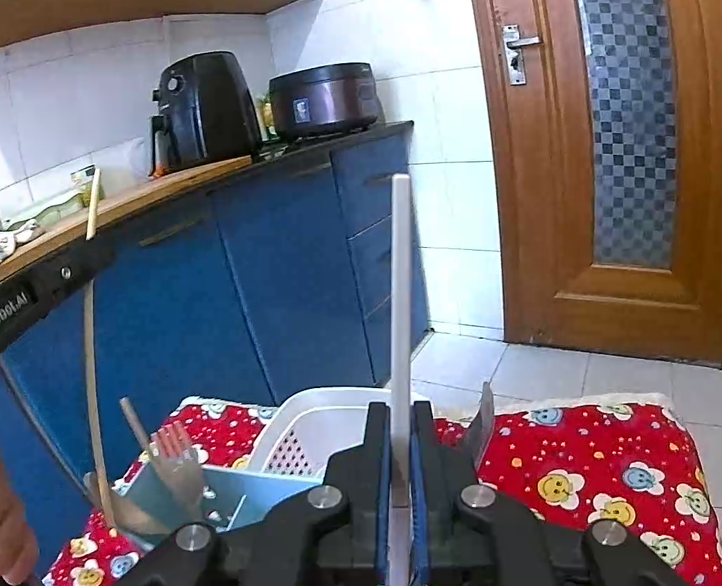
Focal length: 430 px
**Need depth of the point at (347,515) from the camera. Measure in cm.**
7.4

**Please tell me the depth of the red flower-patterned cloth located at (589,464) as seen from the camera. Measure in cm.**
30.1

**Using depth, how far is the point at (496,79) from the point at (167,216)? Measure in cm.**
93.8

**I want to know how far the point at (221,46) is from the camera. Measure in cm.**
122.8

**Estimate how far from the lens the point at (102,219) is. Measure in cm.**
55.1

**Can you tell how far the point at (167,216) is from the camera? Measure in cm.**
66.3

**Which sits closer to the camera, the point at (574,553) or the point at (44,450), in this frame?**
point at (574,553)

**Distance of the point at (496,79) from the lens? Measure in cm.**
105.8

